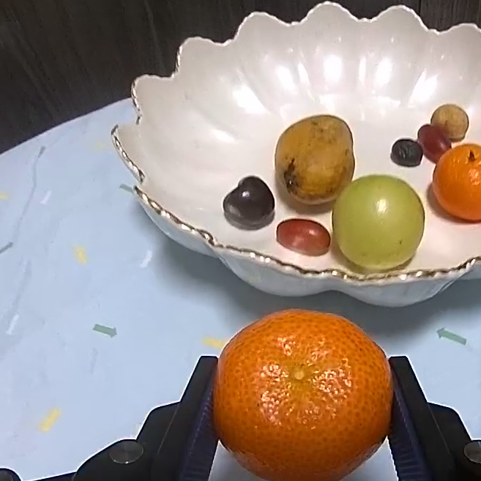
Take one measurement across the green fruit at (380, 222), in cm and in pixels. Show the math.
True size ≈ 4.6 cm
Endpoints: (332, 222), (424, 222)
Size in the image = 424 - 332 = 92 px
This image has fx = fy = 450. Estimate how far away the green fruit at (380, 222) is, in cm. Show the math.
Depth = focal length * true size / size in the image = 450 * 4.6 / 92 = 22.5 cm
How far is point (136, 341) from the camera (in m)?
0.226
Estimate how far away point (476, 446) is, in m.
0.078
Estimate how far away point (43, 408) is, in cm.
19.9
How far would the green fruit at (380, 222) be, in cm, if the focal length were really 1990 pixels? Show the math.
Depth = focal length * true size / size in the image = 1990 * 4.6 / 92 = 99.5 cm
